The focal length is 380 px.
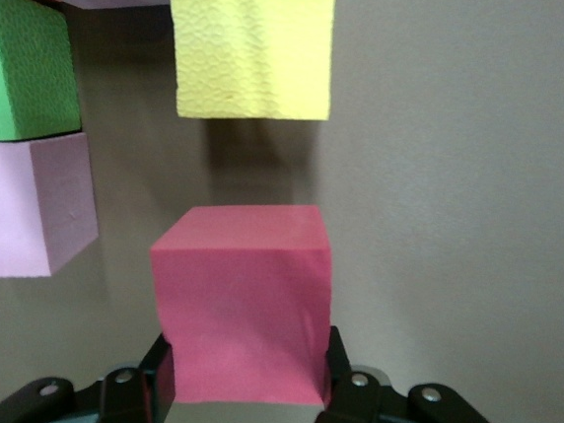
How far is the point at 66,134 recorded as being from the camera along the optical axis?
0.661 ft

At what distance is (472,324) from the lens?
232mm

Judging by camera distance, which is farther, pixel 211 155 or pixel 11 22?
pixel 211 155

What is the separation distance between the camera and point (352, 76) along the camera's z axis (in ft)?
0.646

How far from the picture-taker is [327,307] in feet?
0.422

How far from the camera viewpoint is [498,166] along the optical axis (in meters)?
0.205

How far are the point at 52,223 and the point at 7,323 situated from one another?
13.1cm

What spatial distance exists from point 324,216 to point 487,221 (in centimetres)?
9.0

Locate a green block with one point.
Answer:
(17,64)

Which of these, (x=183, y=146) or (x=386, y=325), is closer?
(x=183, y=146)

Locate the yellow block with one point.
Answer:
(254, 44)

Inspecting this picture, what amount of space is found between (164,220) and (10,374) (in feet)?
0.563

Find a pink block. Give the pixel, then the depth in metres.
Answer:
(22, 202), 0.166 metres

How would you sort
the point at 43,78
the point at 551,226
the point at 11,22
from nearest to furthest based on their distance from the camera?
the point at 11,22 → the point at 43,78 → the point at 551,226

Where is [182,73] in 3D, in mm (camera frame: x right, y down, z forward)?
(-38, -52, 144)

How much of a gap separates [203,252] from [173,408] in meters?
0.197

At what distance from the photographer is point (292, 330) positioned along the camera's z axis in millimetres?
131

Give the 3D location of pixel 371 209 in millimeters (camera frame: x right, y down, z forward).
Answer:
(50, -1, 216)

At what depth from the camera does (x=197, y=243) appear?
0.427 feet

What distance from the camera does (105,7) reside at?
0.193m
